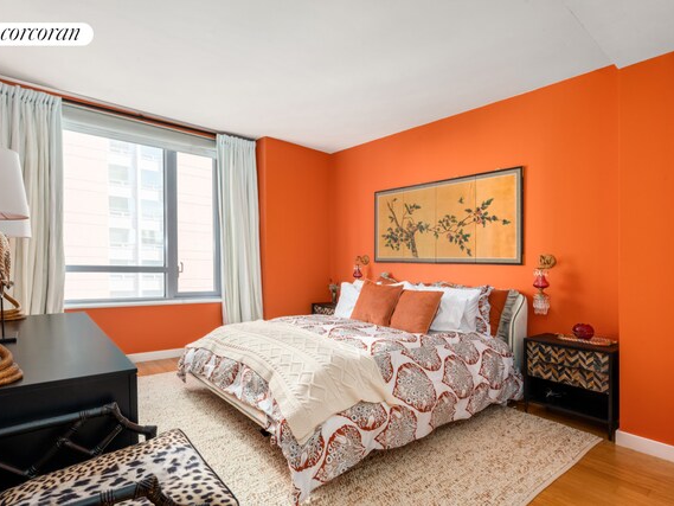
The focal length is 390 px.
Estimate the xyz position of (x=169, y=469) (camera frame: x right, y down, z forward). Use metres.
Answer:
(-0.53, 0.69, 1.27)

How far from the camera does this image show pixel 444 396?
2524 mm

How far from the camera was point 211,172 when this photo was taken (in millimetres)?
4855

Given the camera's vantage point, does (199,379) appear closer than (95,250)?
Yes

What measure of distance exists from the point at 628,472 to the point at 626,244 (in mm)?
1335

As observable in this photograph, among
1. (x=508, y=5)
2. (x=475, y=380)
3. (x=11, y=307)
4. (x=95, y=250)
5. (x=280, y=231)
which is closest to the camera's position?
(x=508, y=5)

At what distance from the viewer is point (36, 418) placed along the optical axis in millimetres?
1222

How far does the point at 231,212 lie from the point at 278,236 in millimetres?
644

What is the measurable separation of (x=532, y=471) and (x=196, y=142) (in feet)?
14.5

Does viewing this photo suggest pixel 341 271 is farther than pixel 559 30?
Yes

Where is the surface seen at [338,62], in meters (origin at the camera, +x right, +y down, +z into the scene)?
(0.01, -1.44, 2.96)

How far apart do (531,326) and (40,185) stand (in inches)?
177

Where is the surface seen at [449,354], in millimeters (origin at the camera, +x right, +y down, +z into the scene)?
(787, 712, 2731)

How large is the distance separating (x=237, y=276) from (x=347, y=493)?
3.16 meters

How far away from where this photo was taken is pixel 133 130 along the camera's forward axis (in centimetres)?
415

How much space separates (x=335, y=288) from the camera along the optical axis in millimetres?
5157

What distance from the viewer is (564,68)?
9.74ft

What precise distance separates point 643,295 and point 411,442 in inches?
67.4

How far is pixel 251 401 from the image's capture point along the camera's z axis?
2.33 metres

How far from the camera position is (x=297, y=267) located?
513 centimetres

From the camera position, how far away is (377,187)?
4.79 m

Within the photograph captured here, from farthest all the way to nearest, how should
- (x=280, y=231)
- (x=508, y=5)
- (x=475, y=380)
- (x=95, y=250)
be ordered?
(x=280, y=231)
(x=95, y=250)
(x=475, y=380)
(x=508, y=5)

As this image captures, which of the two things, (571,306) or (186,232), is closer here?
(571,306)
